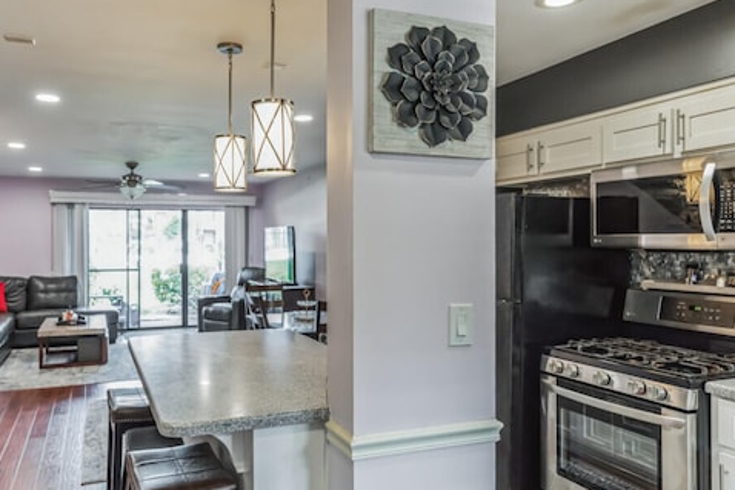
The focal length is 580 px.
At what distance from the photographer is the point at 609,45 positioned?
303 cm

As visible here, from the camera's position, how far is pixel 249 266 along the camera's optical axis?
9.75 metres

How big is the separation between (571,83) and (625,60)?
34 centimetres

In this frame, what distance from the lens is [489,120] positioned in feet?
5.88

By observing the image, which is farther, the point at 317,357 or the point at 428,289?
the point at 317,357

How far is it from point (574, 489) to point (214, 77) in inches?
117

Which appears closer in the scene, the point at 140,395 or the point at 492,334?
the point at 492,334

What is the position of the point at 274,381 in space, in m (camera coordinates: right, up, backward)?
(-0.35, -0.51, -2.12)

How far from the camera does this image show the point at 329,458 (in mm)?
1782

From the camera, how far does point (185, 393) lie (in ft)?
6.32

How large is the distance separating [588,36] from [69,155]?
18.8ft

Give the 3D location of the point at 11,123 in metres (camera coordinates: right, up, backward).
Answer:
(-3.03, 1.03, -4.69)

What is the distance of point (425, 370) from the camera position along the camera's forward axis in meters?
1.71

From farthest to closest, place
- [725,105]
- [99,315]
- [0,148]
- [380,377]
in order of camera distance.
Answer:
[99,315], [0,148], [725,105], [380,377]

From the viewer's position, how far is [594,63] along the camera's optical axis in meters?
3.13

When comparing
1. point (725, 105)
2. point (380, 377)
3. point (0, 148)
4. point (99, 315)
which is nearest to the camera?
point (380, 377)

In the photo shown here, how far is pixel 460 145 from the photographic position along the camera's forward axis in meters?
1.74

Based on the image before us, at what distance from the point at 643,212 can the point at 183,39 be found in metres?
2.40

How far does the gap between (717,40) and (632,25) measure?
14.6 inches

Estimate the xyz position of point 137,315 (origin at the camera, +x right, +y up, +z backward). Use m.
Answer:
(-3.81, -1.17, -9.31)

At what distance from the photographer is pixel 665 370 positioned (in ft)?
7.85

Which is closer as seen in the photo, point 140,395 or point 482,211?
point 482,211

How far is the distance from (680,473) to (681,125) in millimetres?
1470
